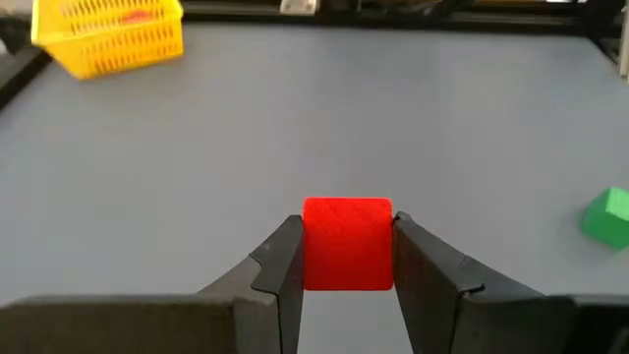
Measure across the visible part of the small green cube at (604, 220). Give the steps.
Real size: about 4.1 cm
Edges: (604, 191), (604, 243)
Size in pixels = 243 - 191 = 52 px
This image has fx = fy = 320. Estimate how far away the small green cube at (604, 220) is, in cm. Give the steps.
Distance = focal length * real size / size in pixels = 320 * 4.1 / 52 = 25.2 cm
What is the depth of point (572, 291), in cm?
22.5
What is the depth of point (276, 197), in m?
0.27
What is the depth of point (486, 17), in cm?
45.2
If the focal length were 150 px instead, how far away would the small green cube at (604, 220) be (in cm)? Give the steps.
Distance = focal length * real size / size in pixels = 150 * 4.1 / 52 = 11.8 cm
